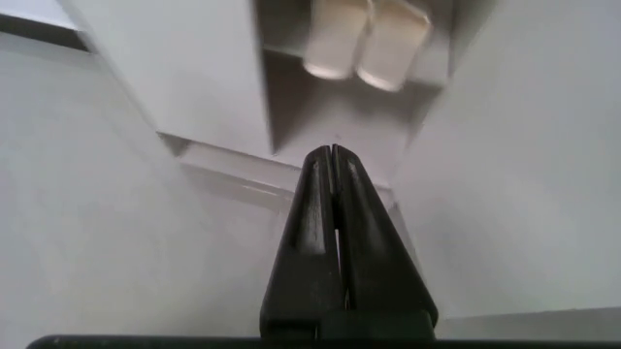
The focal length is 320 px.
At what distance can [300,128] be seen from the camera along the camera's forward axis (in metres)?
0.689

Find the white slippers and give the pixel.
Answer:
(367, 39)

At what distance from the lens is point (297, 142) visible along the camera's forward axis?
0.681 meters

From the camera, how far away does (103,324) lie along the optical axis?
0.706 metres
